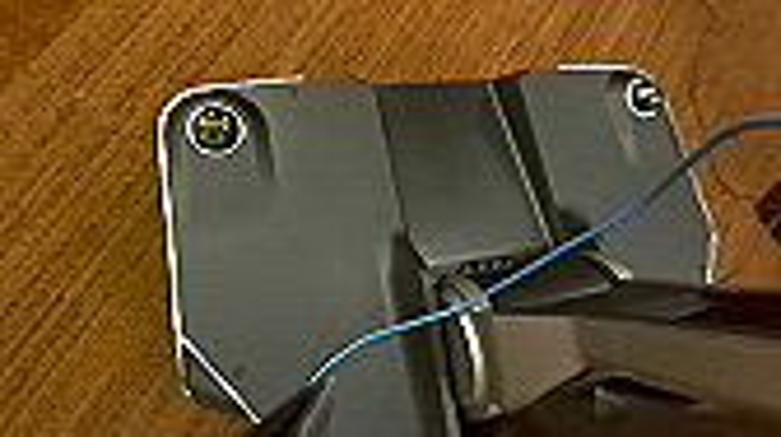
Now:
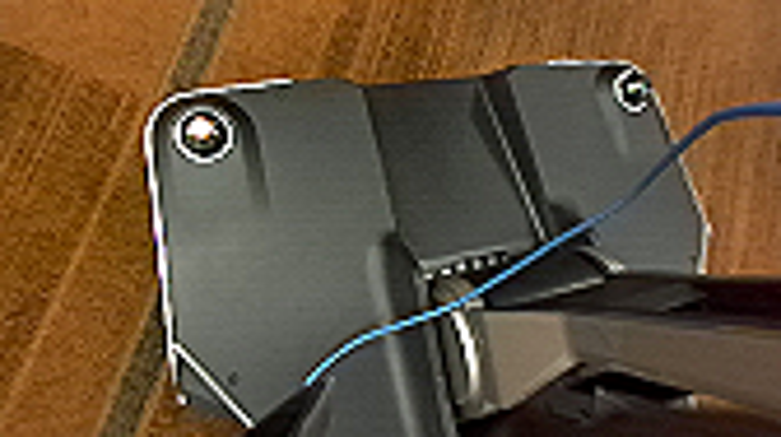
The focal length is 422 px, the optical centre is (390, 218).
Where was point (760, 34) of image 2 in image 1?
out of view
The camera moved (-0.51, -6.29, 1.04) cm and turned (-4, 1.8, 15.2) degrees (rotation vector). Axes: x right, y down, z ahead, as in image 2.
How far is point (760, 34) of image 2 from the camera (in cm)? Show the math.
In image 1: out of view, so can't triangulate
Estimated depth ≈ 103.4 cm
